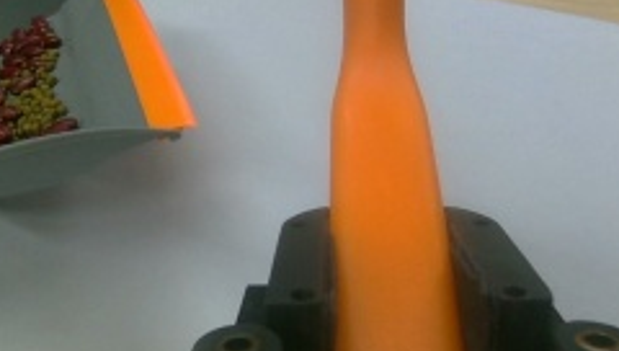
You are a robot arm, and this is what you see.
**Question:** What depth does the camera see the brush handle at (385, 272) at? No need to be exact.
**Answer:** 9 cm

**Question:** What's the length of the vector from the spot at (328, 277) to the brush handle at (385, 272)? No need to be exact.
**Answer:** 1 cm

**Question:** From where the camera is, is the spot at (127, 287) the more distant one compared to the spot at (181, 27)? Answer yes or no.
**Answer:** No

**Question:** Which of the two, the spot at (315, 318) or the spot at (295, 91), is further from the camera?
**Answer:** The spot at (295, 91)

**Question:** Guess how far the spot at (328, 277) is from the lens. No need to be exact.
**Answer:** 9 cm

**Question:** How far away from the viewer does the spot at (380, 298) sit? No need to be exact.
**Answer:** 9 cm

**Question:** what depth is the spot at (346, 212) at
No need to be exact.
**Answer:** 10 cm

